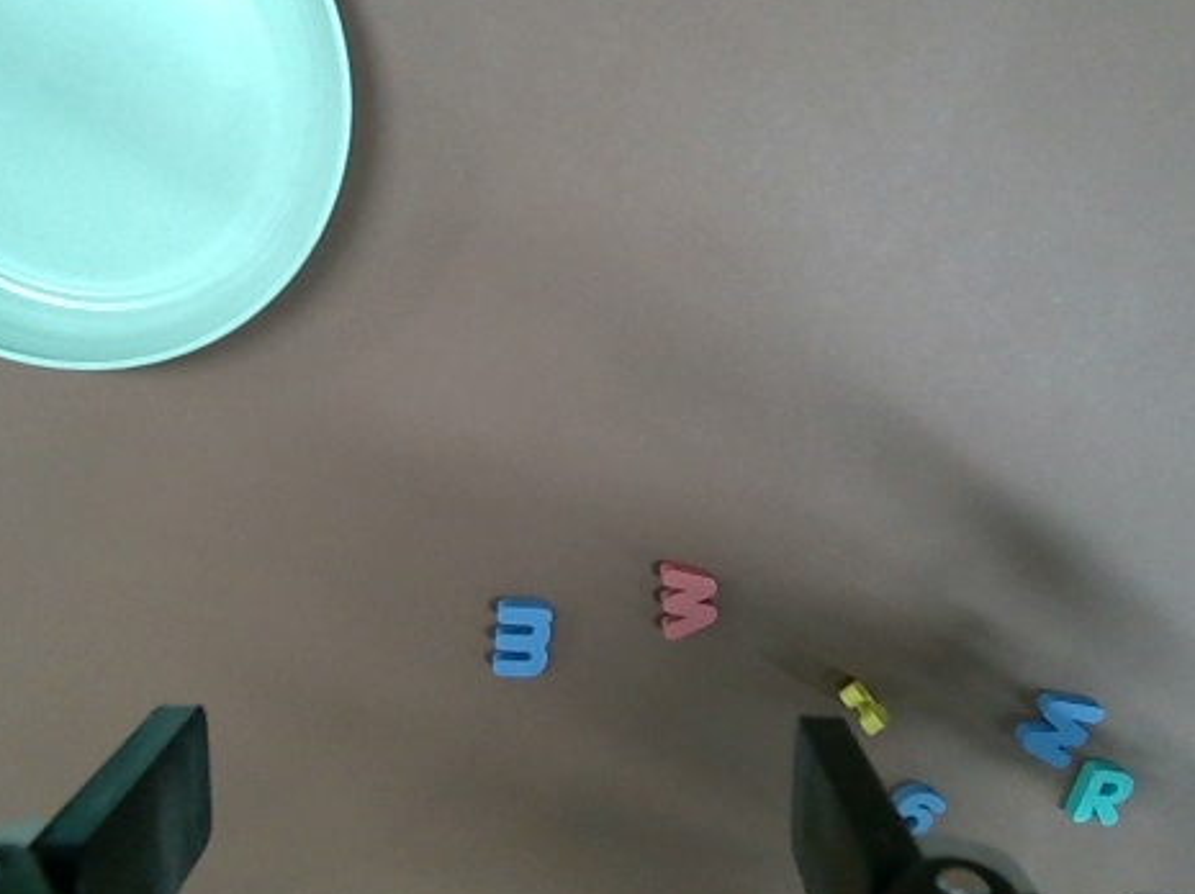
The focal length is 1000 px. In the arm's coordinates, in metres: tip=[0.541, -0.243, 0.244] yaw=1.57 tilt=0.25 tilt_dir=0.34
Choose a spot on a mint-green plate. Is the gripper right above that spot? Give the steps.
Mint-green plate: pixel (39, 47)
Where the gripper would land: (483, 343)
Error right in the image ~ -0.150 m
Error up in the image ~ 0.117 m
Image right, in the arm's axes = (cos(yaw), sin(yaw)) = (cos(1.57), sin(1.57)) = (0.001, 1.000)
Image up, in the arm's axes = (-sin(yaw), cos(yaw)) = (-1.000, 0.001)
Move = error right * image right + error up * image up = -0.150 * (0.001, 1.000) + 0.117 * (-1.000, 0.001) = (-0.117, -0.150) m
Target = tip + move = (0.541, -0.243) + (-0.117, -0.150) = (0.424, -0.393) m
Distance to move = sqrt((-0.117)**2 + (-0.150)**2) = 0.190 m
Lined up (within 0.02 m)? 0.190 >= 0.02, so no
